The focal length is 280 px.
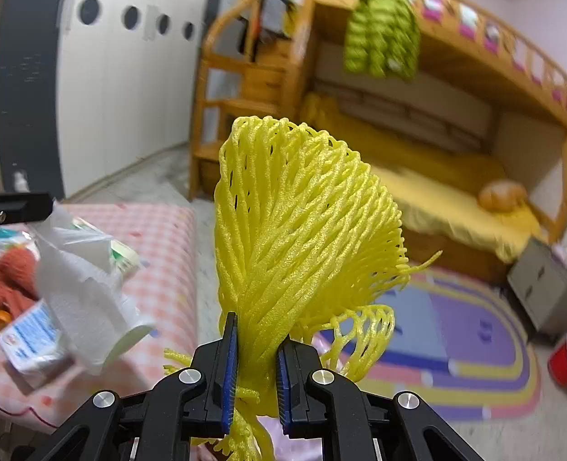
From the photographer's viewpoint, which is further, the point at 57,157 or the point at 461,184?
the point at 461,184

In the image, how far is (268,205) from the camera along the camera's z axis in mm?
116

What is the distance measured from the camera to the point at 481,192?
1674 millimetres

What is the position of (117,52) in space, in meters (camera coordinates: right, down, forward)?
(-0.937, -1.097, 1.202)

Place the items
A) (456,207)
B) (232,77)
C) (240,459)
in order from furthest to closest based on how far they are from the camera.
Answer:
(232,77), (456,207), (240,459)

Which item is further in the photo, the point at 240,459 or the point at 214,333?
the point at 214,333

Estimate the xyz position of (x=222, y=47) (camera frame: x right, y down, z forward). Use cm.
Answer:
(-55.7, -185.4, 234.0)

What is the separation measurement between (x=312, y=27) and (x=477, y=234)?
139.6 centimetres

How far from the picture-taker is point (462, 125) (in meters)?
2.256

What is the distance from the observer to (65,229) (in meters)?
0.128

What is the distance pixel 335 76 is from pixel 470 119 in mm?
1440

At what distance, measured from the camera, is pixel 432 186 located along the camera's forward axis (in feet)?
5.524

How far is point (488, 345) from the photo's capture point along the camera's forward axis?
948 mm

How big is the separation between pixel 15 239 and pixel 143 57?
1.736m

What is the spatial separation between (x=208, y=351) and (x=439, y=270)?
1614 millimetres

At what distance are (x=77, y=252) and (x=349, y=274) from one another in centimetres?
14.6

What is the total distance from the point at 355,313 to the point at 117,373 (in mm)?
255

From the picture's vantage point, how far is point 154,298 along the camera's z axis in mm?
341

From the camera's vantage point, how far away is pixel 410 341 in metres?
0.919

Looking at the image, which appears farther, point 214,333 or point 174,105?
point 174,105

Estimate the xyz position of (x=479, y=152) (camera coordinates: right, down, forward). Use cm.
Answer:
(204.6, -84.3, 231.6)

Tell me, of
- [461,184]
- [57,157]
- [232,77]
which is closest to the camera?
[57,157]

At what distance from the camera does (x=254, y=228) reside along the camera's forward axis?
4.51 inches
